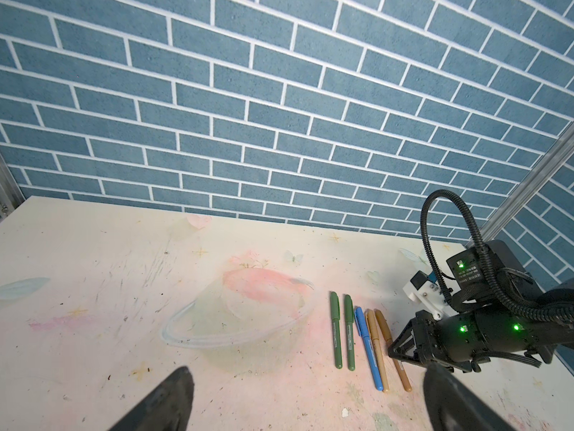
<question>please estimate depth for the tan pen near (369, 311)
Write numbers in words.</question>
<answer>forty-eight centimetres</answer>
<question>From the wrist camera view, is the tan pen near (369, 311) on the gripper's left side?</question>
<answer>nope</answer>
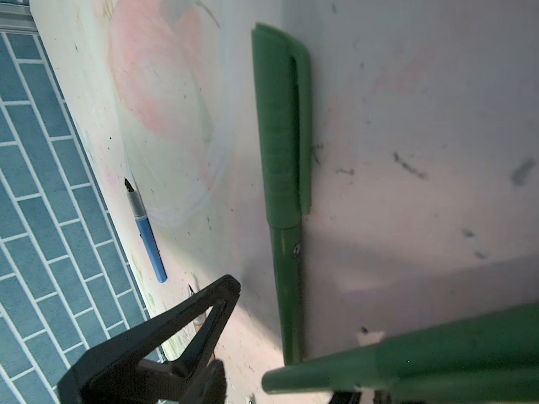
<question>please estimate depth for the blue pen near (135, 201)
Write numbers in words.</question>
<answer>twenty-eight centimetres</answer>
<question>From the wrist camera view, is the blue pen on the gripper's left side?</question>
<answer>yep</answer>
